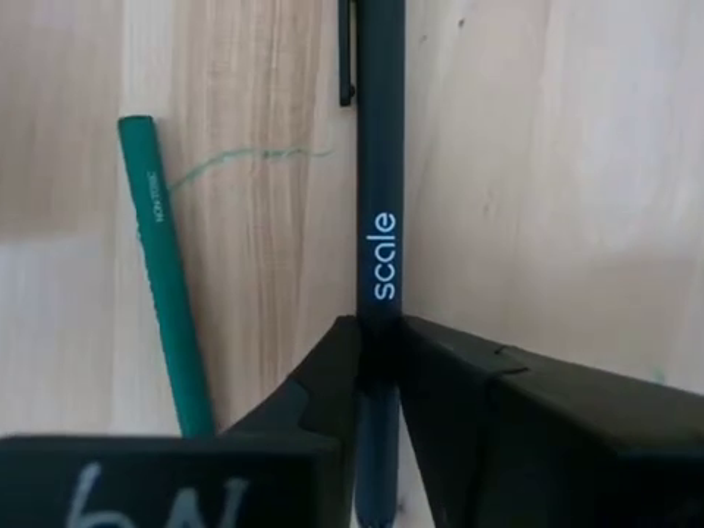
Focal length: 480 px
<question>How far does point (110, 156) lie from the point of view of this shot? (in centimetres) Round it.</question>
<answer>10 cm</answer>
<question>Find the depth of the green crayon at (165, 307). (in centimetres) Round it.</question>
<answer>10 cm</answer>
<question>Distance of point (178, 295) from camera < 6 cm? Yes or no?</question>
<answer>no</answer>
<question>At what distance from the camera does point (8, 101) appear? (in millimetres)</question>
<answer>102 mm</answer>
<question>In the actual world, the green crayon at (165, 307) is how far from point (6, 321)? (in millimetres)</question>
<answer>43 mm</answer>
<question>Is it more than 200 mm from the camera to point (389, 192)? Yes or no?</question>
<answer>no</answer>
